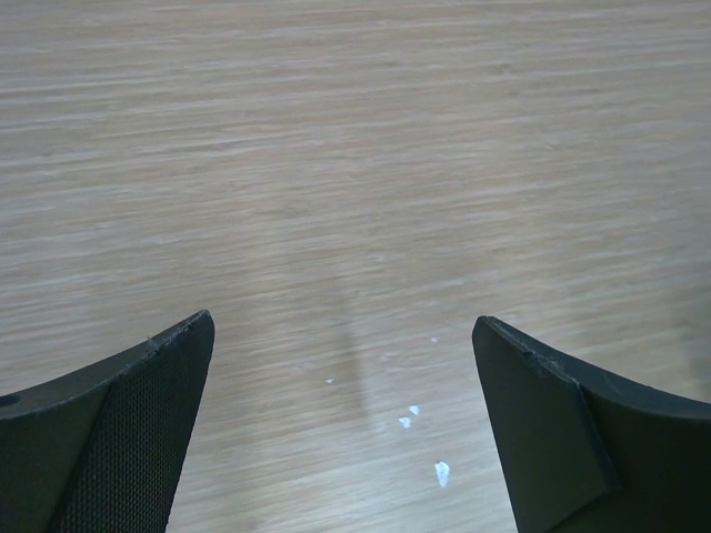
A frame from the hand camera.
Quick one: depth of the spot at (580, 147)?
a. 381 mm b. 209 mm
a.
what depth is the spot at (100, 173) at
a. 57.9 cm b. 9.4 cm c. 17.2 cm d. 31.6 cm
d.
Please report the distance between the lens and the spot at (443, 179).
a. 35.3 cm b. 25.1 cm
a.
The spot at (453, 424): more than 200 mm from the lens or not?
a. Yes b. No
a.
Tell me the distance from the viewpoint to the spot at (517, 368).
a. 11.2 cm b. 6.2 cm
a.
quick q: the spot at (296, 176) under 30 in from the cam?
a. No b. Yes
b.
